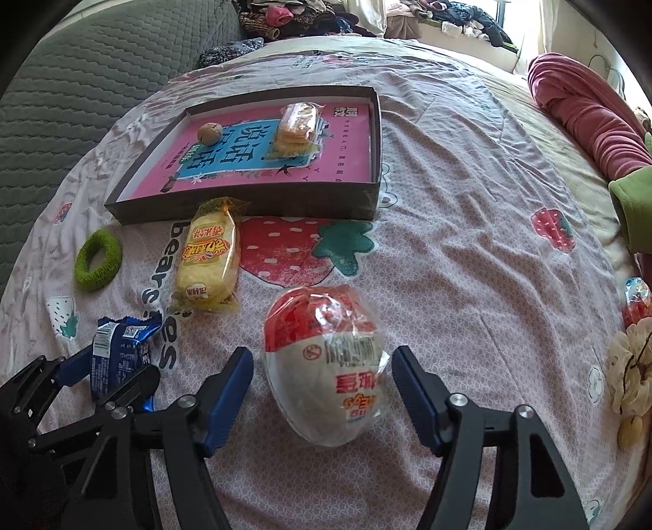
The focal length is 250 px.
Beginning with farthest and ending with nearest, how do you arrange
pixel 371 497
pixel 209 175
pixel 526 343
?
1. pixel 209 175
2. pixel 526 343
3. pixel 371 497

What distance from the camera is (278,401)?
0.276 feet

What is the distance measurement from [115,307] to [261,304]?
0.436 feet

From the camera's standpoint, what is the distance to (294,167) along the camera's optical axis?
20.5cm

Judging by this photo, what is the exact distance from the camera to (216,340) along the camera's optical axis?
0.131 m

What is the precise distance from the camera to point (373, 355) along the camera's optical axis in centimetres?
8.7

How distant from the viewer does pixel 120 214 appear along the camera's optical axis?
0.193 metres

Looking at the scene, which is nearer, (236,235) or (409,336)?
(409,336)

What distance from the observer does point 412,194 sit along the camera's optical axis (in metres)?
0.184

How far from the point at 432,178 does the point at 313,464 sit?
0.223 metres

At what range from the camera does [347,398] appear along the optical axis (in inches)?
3.06

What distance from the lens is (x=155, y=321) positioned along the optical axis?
139 mm

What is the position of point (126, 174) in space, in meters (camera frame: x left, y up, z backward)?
(0.235, 0.132, -0.208)

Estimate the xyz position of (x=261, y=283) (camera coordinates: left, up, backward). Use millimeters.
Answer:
(39, 1, -153)

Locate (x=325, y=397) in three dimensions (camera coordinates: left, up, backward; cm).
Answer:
(-0.1, -3.7, -7.7)

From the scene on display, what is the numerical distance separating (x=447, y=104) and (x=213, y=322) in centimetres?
40.5

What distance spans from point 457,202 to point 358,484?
20.3cm

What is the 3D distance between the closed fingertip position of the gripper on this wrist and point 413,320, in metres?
0.051

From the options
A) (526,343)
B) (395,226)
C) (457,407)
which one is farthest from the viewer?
(395,226)

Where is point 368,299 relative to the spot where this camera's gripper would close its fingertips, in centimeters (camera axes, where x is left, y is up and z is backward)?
(-2.4, 2.8, -1.3)

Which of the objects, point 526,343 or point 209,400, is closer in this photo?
point 209,400

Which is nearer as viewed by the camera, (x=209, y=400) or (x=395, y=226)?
(x=209, y=400)

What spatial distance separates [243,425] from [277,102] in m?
0.363

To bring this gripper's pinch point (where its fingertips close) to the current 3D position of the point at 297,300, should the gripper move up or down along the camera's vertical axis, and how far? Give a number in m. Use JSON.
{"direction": "up", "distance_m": 0.031}

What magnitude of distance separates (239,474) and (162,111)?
0.605m

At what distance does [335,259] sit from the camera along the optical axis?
0.518ft

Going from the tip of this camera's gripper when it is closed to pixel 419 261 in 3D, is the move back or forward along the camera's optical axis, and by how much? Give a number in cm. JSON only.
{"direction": "forward", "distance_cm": 2.1}
